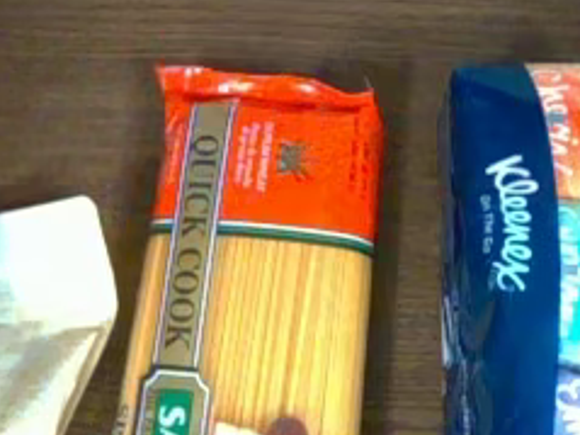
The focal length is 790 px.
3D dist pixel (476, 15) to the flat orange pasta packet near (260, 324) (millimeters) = 168
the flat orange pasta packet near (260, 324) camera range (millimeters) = 277
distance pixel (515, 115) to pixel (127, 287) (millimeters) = 164
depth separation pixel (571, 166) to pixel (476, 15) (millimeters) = 90
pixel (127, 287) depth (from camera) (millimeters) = 319
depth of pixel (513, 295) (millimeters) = 236
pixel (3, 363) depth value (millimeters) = 284
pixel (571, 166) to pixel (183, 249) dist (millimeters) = 137
